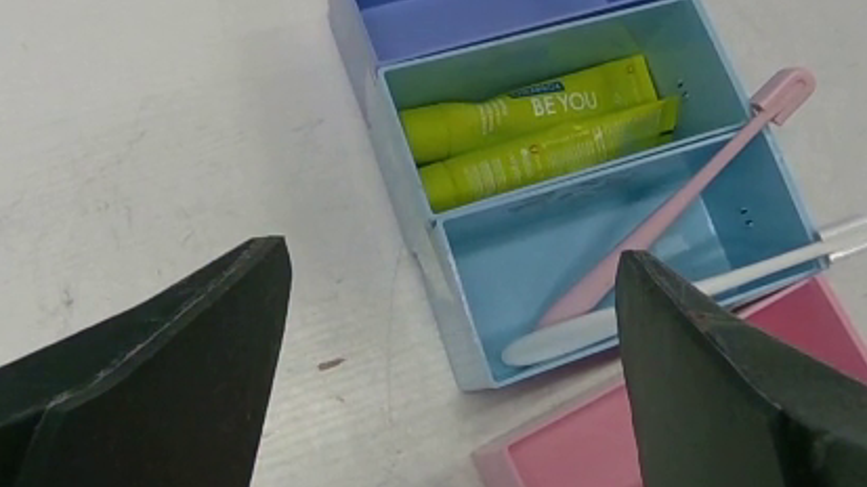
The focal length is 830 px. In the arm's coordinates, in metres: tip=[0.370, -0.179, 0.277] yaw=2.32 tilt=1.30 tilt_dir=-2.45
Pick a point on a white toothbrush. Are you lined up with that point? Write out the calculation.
White toothbrush: pixel (847, 238)
Going straight down, the gripper lands at: (361, 422)
Gap right in the image: about 0.202 m
Gap up in the image: about 0.075 m
Image right, in the arm's axes = (cos(yaw), sin(yaw)) = (cos(2.32), sin(2.32)) = (-0.681, 0.732)
Image up, in the arm's axes = (-sin(yaw), cos(yaw)) = (-0.732, -0.681)
Move = gap right * image right + gap up * image up = 0.202 * (-0.681, 0.732) + 0.075 * (-0.732, -0.681) = (-0.192, 0.097) m
Goal = tip + move = (0.370, -0.179) + (-0.192, 0.097) = (0.178, -0.082) m
Distance to move = sqrt((-0.192)^2 + 0.097^2) = 0.215 m
Lined up (within 0.02 m)? 0.215 >= 0.02, so no
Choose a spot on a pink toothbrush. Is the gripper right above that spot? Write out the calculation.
Pink toothbrush: pixel (790, 87)
Going straight down, the gripper lands at: (361, 422)
Gap right in the image: about 0.180 m
Gap up in the image: about 0.144 m
Image right, in the arm's axes = (cos(yaw), sin(yaw)) = (cos(2.32), sin(2.32)) = (-0.681, 0.732)
Image up, in the arm's axes = (-sin(yaw), cos(yaw)) = (-0.732, -0.681)
Move = gap right * image right + gap up * image up = 0.180 * (-0.681, 0.732) + 0.144 * (-0.732, -0.681) = (-0.228, 0.034) m
Goal = tip + move = (0.370, -0.179) + (-0.228, 0.034) = (0.142, -0.145) m
Distance to move = sqrt((-0.228)^2 + 0.034^2) = 0.231 m
Lined up (within 0.02 m)? 0.231 >= 0.02, so no
